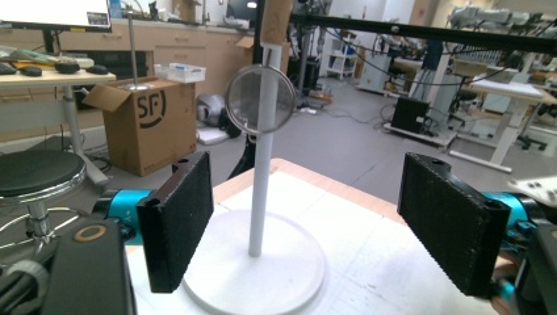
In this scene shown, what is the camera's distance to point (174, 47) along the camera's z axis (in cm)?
264.1

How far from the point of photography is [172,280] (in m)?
0.07

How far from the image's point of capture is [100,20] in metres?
1.53

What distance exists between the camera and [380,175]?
214.0 cm

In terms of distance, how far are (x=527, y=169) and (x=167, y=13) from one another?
368.6 centimetres

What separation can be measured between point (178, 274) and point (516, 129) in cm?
310.3

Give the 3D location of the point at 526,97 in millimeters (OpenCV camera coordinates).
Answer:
(1969, -476, 2252)

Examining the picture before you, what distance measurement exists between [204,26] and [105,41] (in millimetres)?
977

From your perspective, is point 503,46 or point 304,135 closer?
point 503,46

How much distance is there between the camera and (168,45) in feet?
8.52

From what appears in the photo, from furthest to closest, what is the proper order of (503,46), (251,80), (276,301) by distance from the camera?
1. (503,46)
2. (276,301)
3. (251,80)

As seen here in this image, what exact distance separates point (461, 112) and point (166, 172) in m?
3.67

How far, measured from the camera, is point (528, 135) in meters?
3.47

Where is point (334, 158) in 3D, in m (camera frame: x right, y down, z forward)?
(0.454, 0.005, 2.336)

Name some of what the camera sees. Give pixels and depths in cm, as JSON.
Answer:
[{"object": "black stool", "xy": [36, 173], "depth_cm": 92.3}]

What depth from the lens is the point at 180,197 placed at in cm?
7.8

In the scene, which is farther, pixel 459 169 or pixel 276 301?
pixel 459 169

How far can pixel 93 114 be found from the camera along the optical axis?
7.653ft
